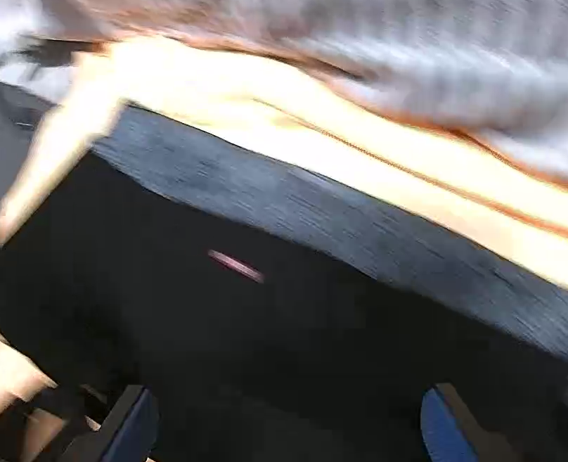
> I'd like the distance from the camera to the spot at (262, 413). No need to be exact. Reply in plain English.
Around 224mm.
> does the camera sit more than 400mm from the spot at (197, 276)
No.
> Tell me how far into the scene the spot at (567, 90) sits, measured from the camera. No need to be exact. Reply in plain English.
Around 137mm.
